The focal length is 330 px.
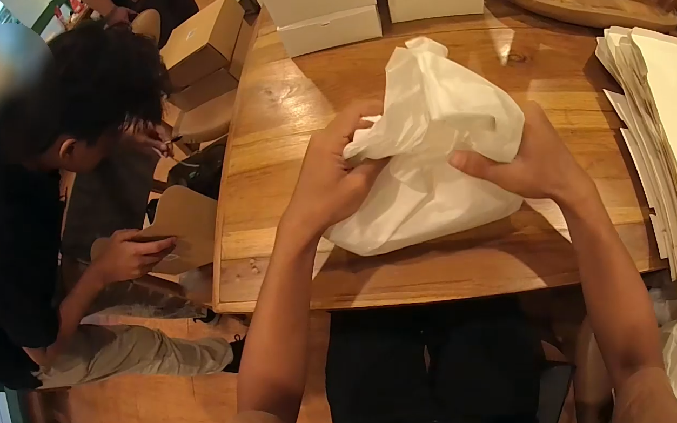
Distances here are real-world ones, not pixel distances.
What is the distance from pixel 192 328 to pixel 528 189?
1389 mm

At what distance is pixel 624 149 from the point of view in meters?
0.32

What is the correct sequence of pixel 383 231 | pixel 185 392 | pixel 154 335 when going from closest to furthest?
pixel 383 231 → pixel 154 335 → pixel 185 392

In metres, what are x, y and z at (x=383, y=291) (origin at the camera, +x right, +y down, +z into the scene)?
(0.049, 0.089, 0.363)

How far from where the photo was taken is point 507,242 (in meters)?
0.35

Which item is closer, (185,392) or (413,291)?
(413,291)

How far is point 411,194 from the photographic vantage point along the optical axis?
309 millimetres

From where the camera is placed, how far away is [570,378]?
0.48 metres

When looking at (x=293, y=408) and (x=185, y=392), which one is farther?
(x=185, y=392)

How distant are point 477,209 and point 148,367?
94.7cm

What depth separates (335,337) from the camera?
0.61 m

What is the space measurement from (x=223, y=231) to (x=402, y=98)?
33.5 cm

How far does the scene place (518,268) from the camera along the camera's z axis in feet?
1.06

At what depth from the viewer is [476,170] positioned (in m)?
0.25

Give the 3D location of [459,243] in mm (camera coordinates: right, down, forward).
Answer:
(136, 36, 358)

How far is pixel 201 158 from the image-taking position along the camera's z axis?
0.81m

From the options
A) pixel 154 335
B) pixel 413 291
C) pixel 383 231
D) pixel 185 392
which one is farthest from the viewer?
pixel 185 392

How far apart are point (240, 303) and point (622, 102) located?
1.978 feet

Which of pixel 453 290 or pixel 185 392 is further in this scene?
pixel 185 392

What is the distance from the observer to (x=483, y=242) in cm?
35.4

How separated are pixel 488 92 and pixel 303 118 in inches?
13.69

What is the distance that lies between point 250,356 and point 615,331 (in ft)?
1.24

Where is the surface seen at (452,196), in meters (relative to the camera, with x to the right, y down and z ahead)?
(0.104, -0.014, 0.296)
